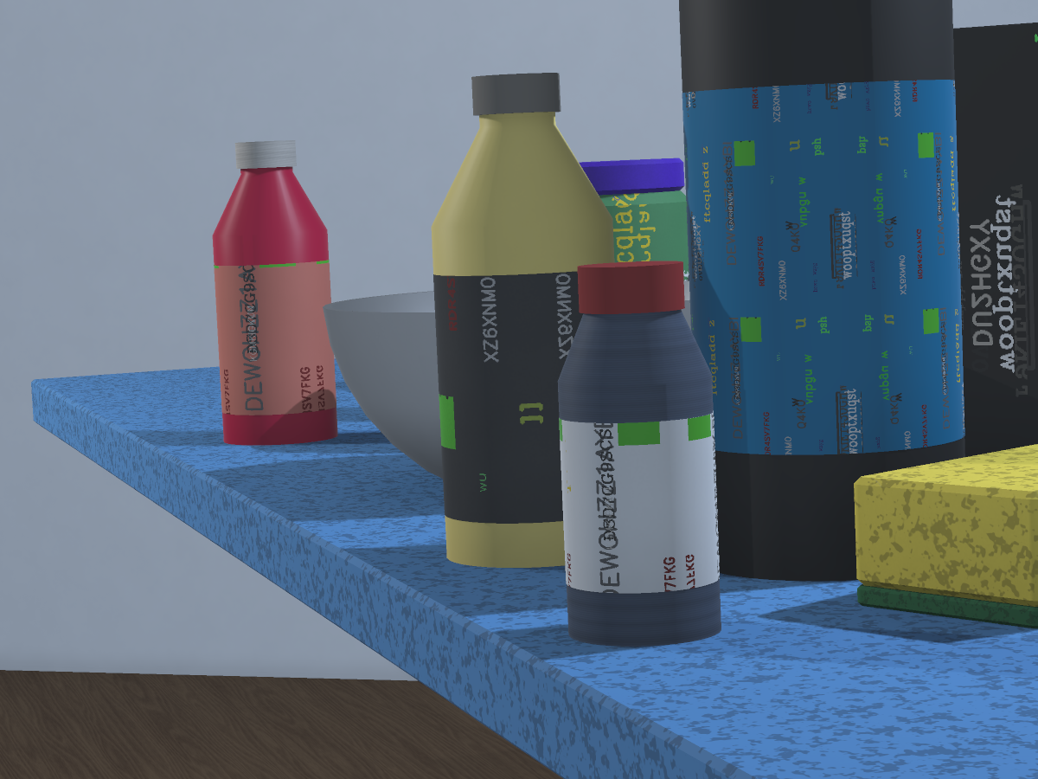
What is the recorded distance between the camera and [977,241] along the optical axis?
100.7 centimetres

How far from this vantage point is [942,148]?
31.51 inches

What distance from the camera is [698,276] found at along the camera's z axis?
0.817 m

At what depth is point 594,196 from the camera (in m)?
0.856

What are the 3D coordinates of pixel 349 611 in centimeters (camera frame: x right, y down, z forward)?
(-6.0, 7.8, 89.3)

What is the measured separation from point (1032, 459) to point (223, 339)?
0.575 meters

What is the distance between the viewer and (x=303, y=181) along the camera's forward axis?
4.195 metres

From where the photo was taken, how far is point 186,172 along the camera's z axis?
4260 mm

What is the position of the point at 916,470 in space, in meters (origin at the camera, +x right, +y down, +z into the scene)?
(0.119, 0.024, 0.757)

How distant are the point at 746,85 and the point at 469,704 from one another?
0.210m

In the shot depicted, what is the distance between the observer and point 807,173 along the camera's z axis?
2.572 feet

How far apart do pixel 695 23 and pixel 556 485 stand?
0.523 ft

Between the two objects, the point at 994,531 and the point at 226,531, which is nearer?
the point at 994,531

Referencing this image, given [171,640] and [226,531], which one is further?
[171,640]

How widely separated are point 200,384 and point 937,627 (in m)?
0.959

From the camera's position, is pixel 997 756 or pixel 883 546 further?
pixel 883 546

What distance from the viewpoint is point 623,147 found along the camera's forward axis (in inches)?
158.11
